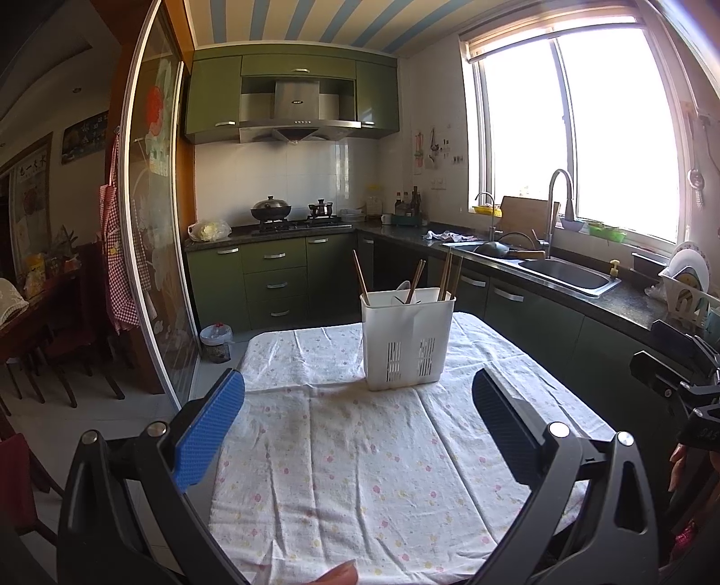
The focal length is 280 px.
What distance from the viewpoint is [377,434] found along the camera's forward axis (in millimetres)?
357

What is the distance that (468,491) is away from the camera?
249 mm

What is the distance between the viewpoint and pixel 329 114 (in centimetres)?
215.2

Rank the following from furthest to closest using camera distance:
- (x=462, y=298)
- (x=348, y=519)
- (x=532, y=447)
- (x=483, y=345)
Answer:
(x=462, y=298) → (x=483, y=345) → (x=348, y=519) → (x=532, y=447)

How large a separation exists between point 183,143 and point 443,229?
6.873ft

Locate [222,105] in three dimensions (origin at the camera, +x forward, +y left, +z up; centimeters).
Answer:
(152.2, 100.3, 140.3)

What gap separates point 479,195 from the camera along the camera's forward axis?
166.0 centimetres

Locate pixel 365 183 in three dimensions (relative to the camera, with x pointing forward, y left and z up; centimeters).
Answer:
(254.3, -7.8, 107.9)

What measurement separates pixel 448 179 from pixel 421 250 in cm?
84.9

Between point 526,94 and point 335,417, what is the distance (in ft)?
6.139

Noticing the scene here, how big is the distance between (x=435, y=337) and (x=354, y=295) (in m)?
1.826

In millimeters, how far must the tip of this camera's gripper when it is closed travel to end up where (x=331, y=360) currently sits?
425

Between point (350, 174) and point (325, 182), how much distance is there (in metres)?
0.264

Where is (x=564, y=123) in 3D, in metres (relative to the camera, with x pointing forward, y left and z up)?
(0.950, -1.103, 0.916)

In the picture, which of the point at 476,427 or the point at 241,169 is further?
the point at 241,169

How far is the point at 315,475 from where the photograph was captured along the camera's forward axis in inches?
11.30

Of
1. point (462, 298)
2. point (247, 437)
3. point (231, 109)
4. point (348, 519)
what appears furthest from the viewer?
point (231, 109)

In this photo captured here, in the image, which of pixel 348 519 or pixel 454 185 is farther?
pixel 454 185

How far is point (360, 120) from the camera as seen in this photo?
1.953 m

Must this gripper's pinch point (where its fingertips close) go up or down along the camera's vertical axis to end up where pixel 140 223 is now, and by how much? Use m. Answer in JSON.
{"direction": "up", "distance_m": 0.351}

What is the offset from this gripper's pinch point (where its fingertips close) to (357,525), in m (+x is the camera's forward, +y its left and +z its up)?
(0.090, 0.000, -0.211)

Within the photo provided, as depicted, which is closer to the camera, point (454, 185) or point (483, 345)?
point (483, 345)

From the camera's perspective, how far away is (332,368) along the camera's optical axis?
0.512 metres

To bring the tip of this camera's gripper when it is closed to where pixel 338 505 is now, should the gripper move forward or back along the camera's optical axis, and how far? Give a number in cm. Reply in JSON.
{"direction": "forward", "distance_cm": 11.5}

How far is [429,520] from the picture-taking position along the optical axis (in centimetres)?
22.0

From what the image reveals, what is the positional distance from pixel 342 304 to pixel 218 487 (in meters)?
1.991

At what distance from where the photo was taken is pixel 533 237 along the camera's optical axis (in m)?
1.070
